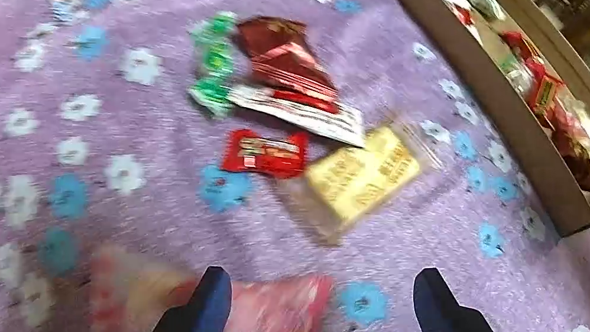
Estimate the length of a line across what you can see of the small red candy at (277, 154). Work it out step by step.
Actual span ≈ 4.1 cm
Edge pixels: (225, 151), (307, 156)
Apparent span = √((307 − 225)² + (156 − 151)²) = 82 px
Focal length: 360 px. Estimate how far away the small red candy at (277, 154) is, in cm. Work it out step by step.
Distance = focal length × actual span ÷ apparent span = 360 × 4.1 ÷ 82 = 18.0 cm
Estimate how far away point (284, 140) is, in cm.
18.5
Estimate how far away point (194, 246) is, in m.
0.15
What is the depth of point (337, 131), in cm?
18.2
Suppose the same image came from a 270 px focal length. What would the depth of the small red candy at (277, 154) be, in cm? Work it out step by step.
Distance = focal length × actual span ÷ apparent span = 270 × 4.1 ÷ 82 = 13.5 cm
